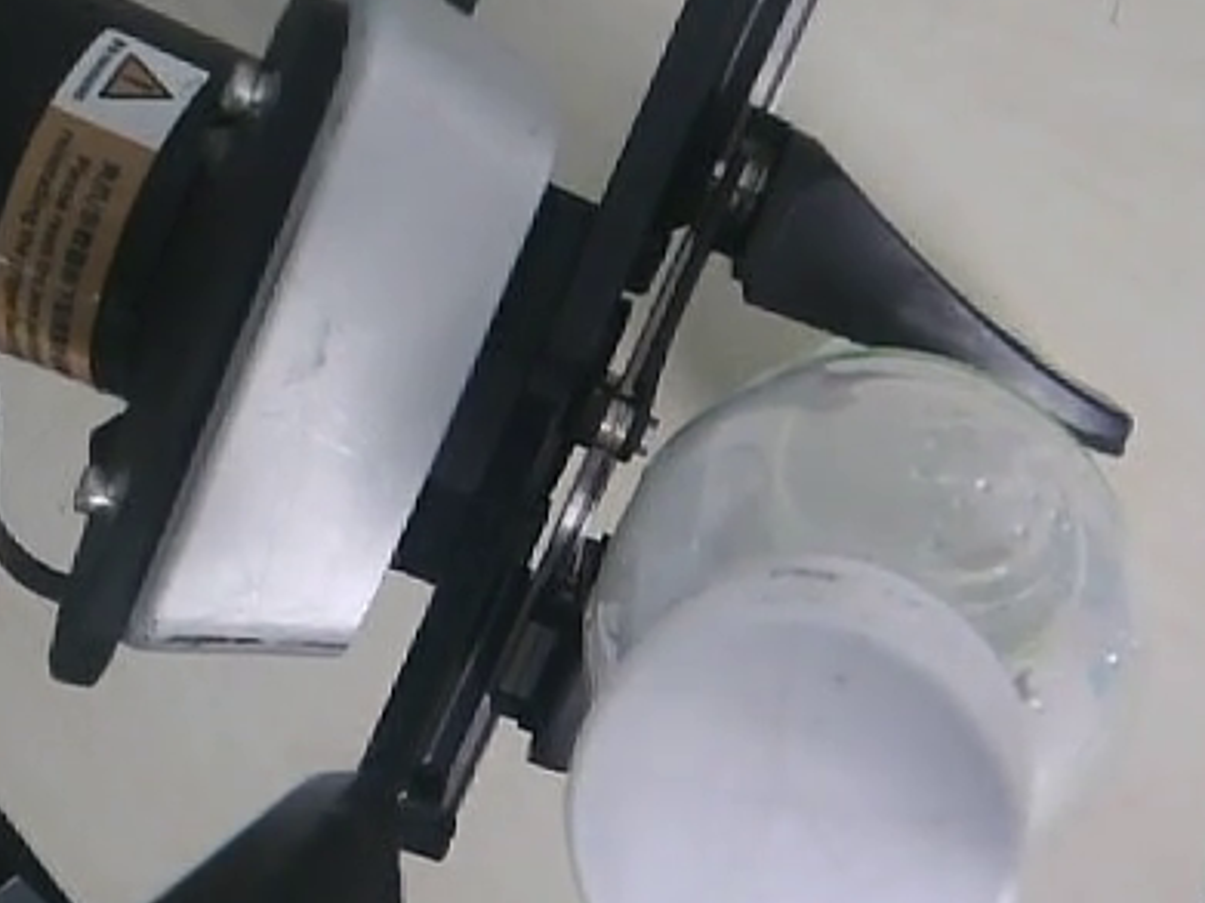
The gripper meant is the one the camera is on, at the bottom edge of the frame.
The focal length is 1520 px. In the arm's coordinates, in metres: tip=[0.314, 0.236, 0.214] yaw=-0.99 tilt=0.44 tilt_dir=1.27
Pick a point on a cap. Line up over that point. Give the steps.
Cap: at (793, 842)
Where the gripper would land: (838, 863)
Gap right in the picture: about -0.004 m
Gap up in the picture: about 0.001 m
Picture right, in the arm's axes = (cos(yaw), sin(yaw)) = (cos(-0.99), sin(-0.99)) = (0.549, -0.836)
Picture up, in the arm's axes = (-sin(yaw), cos(yaw)) = (0.836, 0.549)
Move = gap right * picture right + gap up * picture up = -0.004 * (0.549, -0.836) + 0.001 * (0.836, 0.549) = (-0.001, 0.004) m
Goal = tip + move = (0.314, 0.236) + (-0.001, 0.004) = (0.313, 0.240) m
Length of the move = sqrt((-0.001)^2 + 0.004^2) = 0.004 m
Lined up already (within 0.02 m)? 0.004 < 0.02, so yes
